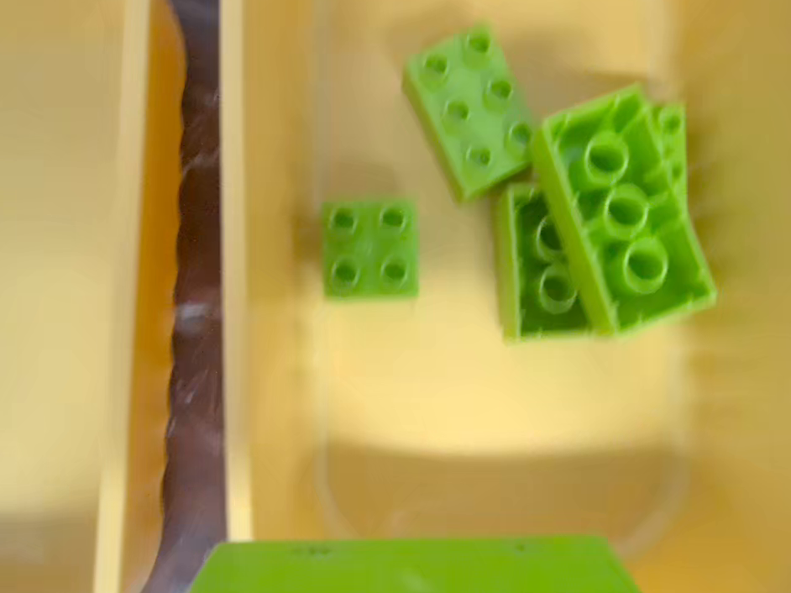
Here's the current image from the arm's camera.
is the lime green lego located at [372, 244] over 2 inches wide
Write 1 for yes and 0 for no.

0

